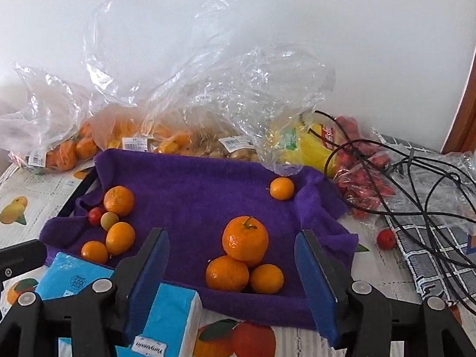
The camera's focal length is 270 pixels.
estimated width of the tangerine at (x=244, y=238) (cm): 4.4
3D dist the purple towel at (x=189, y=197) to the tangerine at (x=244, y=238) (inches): 6.0
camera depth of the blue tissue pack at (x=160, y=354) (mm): 160
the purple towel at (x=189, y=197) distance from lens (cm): 37.4
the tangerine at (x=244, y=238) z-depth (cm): 24.2
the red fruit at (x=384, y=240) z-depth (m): 0.295
